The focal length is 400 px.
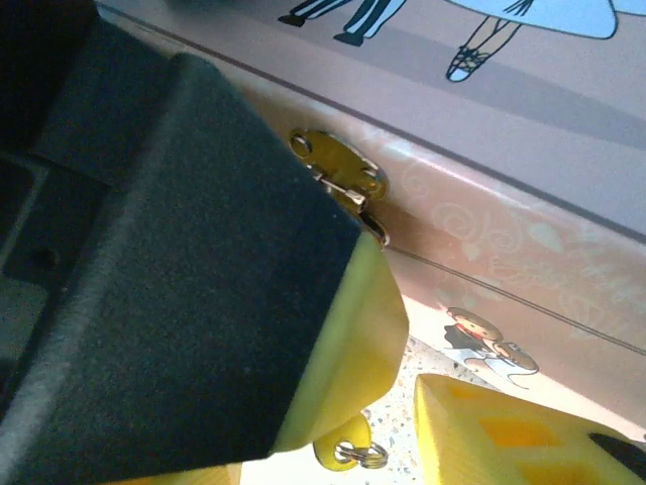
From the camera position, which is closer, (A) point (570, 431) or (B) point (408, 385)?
(A) point (570, 431)

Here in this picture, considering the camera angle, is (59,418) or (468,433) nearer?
(59,418)

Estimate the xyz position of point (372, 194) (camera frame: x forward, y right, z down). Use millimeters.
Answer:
(75, 9, -10)

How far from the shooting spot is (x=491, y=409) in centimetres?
7.2

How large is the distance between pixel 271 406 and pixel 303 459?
15.1 centimetres

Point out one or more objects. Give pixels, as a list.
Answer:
- metal ring [361,456]

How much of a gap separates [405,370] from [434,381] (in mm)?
102

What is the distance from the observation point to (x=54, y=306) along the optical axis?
0.045 m

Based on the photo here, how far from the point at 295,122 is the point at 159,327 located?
49 mm

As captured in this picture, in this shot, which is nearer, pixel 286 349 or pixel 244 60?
pixel 286 349

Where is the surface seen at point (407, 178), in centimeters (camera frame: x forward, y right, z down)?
(7.0, 1.5, -1.2)

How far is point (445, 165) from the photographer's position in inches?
2.58

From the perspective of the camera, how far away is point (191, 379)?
4.9 centimetres

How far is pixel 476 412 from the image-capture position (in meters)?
0.072

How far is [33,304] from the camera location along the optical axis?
45mm

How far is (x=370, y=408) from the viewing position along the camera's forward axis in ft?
0.598

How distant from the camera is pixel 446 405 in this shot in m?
0.073

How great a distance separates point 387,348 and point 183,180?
0.048 metres
